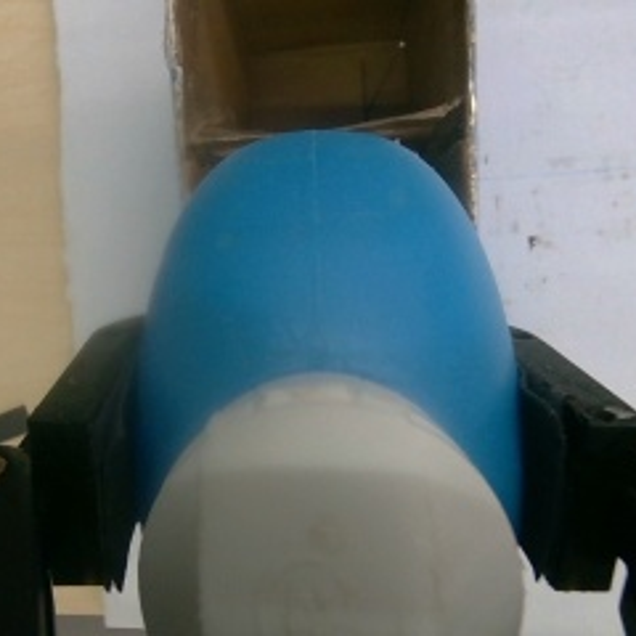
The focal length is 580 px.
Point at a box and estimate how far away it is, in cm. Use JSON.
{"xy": [287, 64], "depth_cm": 36.1}
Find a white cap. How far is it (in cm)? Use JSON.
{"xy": [327, 531], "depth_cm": 5.5}
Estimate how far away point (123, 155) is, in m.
0.39
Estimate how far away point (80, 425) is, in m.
0.07
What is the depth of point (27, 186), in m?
0.41
